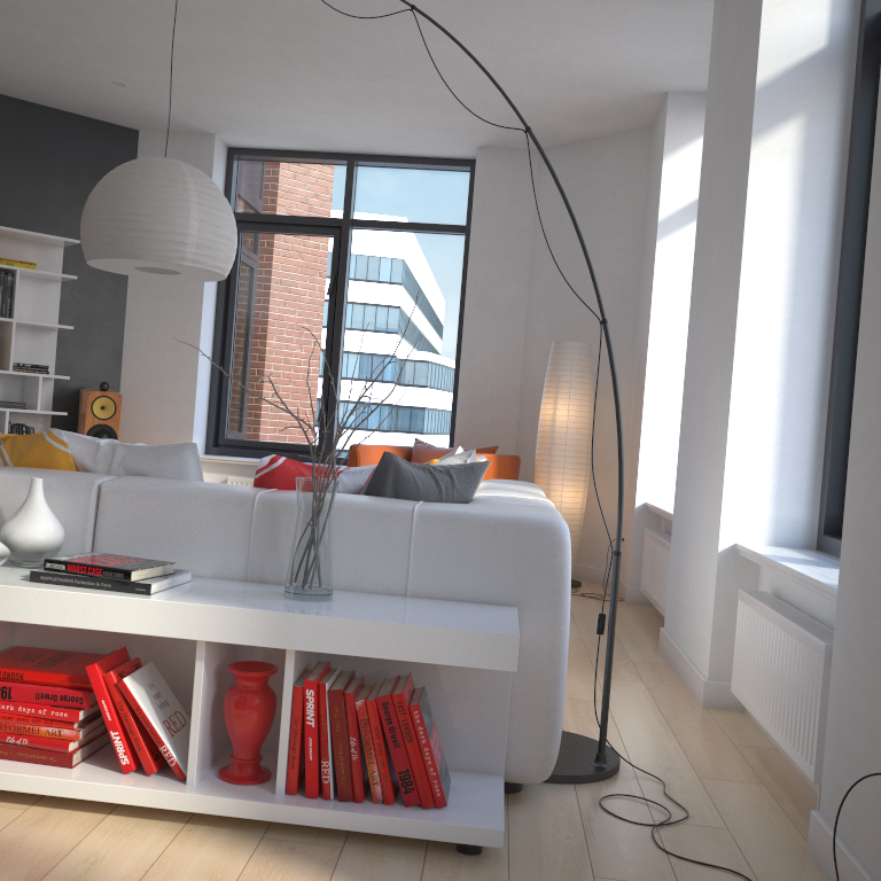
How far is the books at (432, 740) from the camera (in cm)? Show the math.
Edges: (415, 688), (446, 805)
Physical size ≈ 27.9 cm
Size in the image = sqrt((446 - 415)^2 + (805 - 688)^2) = 121 px
Focal length ≈ 1020 px
Depth = focal length * physical size / size in the image = 1020 * 27.9 / 121 = 235.2 cm
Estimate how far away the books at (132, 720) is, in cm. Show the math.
Edges: (121, 665), (148, 775)
Physical size ≈ 27.0 cm
Size in the image = sqrt((148 - 121)^2 + (775 - 665)^2) = 113 px
Depth = focal length * physical size / size in the image = 1020 * 27.0 / 113 = 243.7 cm
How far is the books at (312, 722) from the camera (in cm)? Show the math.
Edges: (318, 662), (306, 798)
Physical size ≈ 31.7 cm
Size in the image = sqrt((318 - 306)^2 + (798 - 662)^2) = 137 px
Depth = focal length * physical size / size in the image = 1020 * 31.7 / 137 = 236.0 cm
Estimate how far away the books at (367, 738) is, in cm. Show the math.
Edges: (360, 689), (379, 804)
Physical size ≈ 26.8 cm
Size in the image = sqrt((379 - 360)^2 + (804 - 689)^2) = 117 px
Depth = focal length * physical size / size in the image = 1020 * 26.8 / 117 = 233.6 cm
